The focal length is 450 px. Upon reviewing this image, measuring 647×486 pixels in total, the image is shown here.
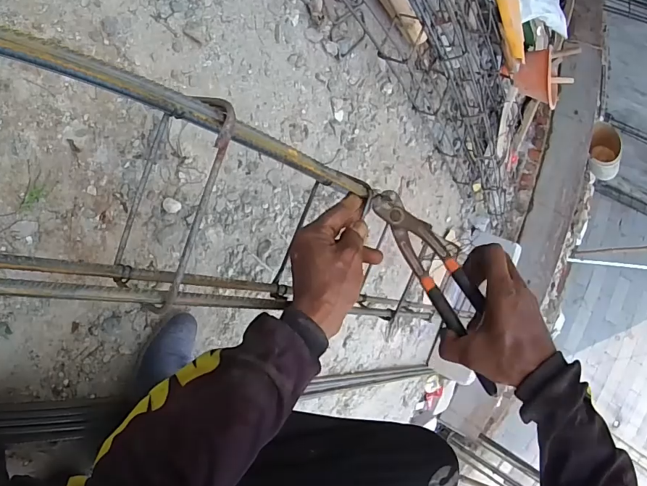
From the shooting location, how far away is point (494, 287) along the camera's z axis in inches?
14.80

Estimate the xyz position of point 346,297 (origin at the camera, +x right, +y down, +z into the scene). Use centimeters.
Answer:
(2.0, 4.6, 38.0)

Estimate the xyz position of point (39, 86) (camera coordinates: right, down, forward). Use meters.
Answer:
(-0.285, -0.177, 0.382)

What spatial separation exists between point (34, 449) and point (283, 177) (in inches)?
22.89

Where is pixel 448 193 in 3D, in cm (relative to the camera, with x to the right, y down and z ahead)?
(41.7, -16.6, 142.6)

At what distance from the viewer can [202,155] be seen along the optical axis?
599mm

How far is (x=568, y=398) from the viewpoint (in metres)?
0.318

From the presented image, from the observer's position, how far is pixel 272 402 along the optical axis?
1.079 feet

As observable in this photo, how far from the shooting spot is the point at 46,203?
0.416 metres

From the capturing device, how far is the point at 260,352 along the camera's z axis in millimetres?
333

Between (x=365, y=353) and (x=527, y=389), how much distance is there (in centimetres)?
94.4

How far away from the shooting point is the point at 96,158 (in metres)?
0.462

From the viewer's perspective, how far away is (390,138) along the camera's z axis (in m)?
1.028

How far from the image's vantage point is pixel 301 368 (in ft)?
1.129
